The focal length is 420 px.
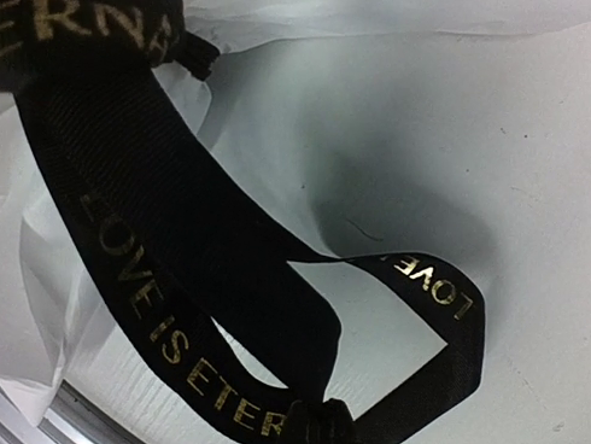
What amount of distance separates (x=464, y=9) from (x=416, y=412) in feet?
0.601

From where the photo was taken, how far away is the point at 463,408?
173 mm

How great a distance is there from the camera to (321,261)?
164 mm

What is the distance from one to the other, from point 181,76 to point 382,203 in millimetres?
92

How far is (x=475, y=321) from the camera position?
0.523 ft

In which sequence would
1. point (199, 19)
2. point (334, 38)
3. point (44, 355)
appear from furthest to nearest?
point (334, 38), point (199, 19), point (44, 355)

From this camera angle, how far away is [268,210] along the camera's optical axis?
0.167 m

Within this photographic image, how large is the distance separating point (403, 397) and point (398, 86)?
135 millimetres

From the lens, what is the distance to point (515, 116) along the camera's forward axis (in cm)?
16.1

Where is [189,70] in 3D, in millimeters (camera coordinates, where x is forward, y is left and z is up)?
(140, 38, 54)

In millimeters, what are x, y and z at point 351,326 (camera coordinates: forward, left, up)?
(170, -23, -44)

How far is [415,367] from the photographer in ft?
0.562

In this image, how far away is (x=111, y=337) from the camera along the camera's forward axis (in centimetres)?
17.4

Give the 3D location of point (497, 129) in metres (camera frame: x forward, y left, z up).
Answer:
(0.162, -0.087, 0.040)

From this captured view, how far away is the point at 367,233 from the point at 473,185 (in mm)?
50

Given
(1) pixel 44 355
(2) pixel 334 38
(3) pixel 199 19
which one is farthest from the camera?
(2) pixel 334 38

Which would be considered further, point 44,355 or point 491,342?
point 491,342

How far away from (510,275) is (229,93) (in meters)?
0.145

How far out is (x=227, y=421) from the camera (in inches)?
3.84

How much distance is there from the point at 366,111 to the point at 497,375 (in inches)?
5.34

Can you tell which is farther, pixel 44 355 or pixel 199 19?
pixel 199 19

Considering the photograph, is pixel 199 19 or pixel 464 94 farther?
pixel 464 94

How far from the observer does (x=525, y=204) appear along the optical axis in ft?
0.539
